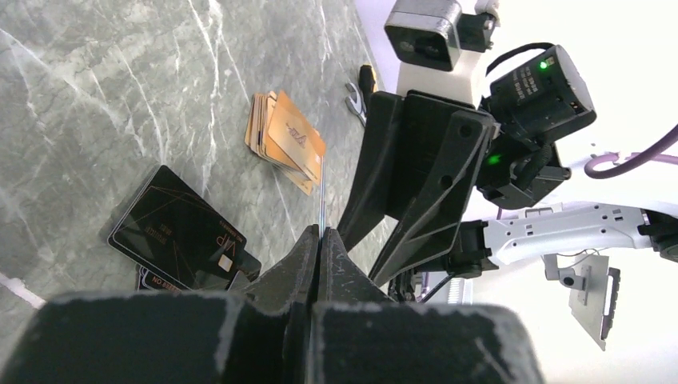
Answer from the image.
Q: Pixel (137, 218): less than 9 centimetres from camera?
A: No.
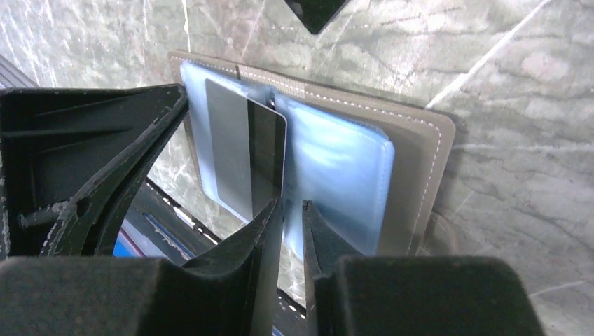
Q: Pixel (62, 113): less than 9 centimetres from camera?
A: No.
